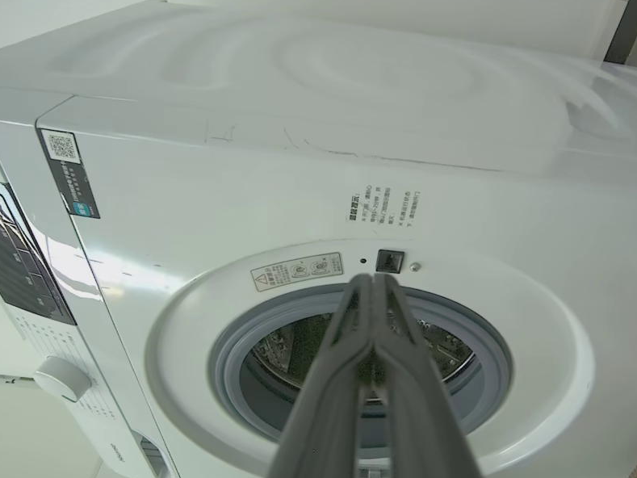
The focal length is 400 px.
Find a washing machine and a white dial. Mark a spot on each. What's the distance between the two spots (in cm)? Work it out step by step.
Washing machine: at (193, 159), depth ≈ 26.1 cm
White dial: at (64, 381), depth ≈ 41.7 cm
Difference across the image ≈ 29.0 cm
Depth difference = 41.7 − 26.1 = 15.6 cm
Straight-line distance = √(difference across the image² + depth difference²) = √(29.0² + 15.6²) = 32.9 cm
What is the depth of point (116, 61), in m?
0.343
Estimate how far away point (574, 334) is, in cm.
39.4
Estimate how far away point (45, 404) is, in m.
1.174
